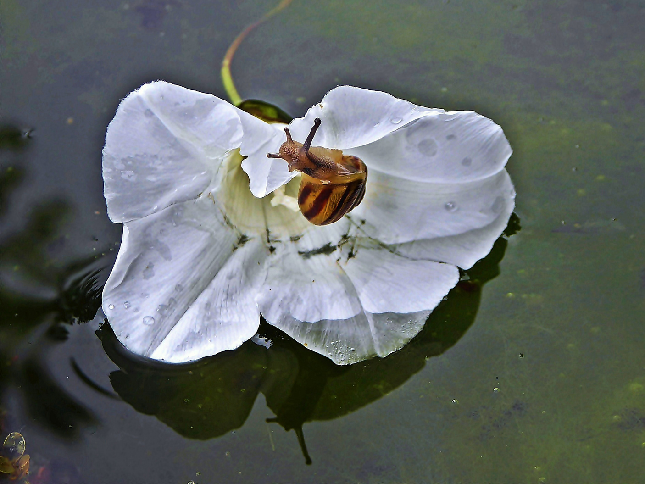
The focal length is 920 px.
How long is the white flower at (269, 242)? About 0.070 m.
